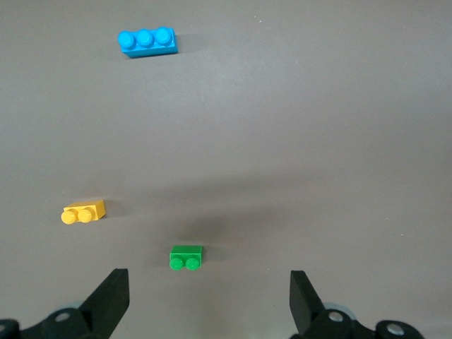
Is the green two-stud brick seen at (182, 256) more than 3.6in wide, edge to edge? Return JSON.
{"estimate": false}
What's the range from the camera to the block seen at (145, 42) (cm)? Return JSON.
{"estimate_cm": 46.3}
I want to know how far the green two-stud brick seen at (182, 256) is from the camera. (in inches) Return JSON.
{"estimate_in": 21.5}
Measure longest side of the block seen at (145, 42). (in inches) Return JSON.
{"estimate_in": 3.8}
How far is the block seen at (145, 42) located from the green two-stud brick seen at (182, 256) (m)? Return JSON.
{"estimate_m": 0.400}
